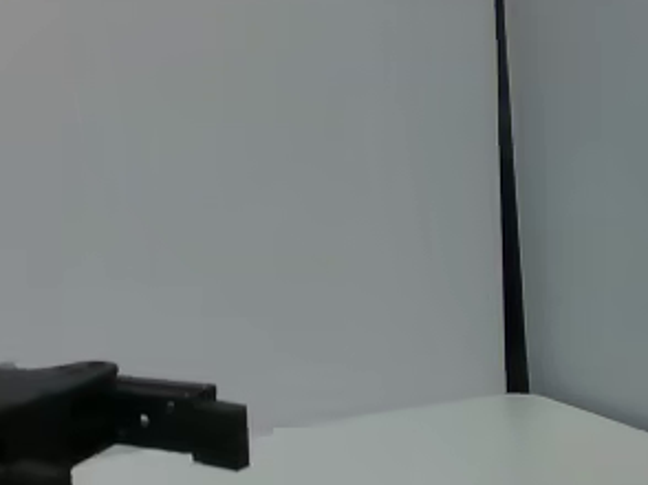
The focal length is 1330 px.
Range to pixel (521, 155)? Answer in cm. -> Maybe 102.2 cm.
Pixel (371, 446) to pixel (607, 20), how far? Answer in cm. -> About 32.9 cm apart.
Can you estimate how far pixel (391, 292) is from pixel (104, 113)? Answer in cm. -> Estimated: 25.4 cm.
